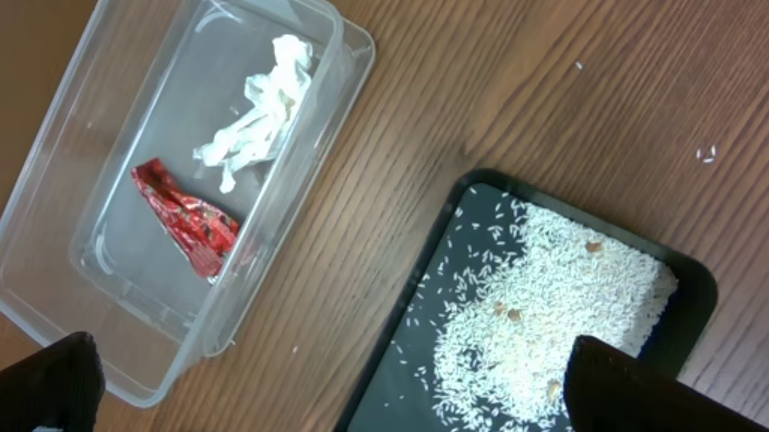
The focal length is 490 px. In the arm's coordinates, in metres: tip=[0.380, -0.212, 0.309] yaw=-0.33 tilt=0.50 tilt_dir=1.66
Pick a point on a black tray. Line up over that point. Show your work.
Black tray: at (676, 332)
Spot straight below the gripper: (416, 233)
Gap right in the picture ~ 0.186 m
Gap up in the picture ~ -0.066 m
Picture right, in the arm's axes = (cos(yaw), sin(yaw)) = (cos(-0.33), sin(-0.33)) = (0.946, -0.324)
Picture up, in the arm's axes = (-sin(yaw), cos(yaw)) = (0.324, 0.946)
Move = gap right * picture right + gap up * picture up = 0.186 * (0.946, -0.324) + (-0.066) * (0.324, 0.946) = (0.155, -0.123) m
Target = tip + move = (0.380, -0.212) + (0.155, -0.123) = (0.535, -0.335) m
Distance to move = sqrt(0.155**2 + (-0.123)**2) = 0.198 m
Already lined up (within 0.02 m)? 0.198 >= 0.02, so no
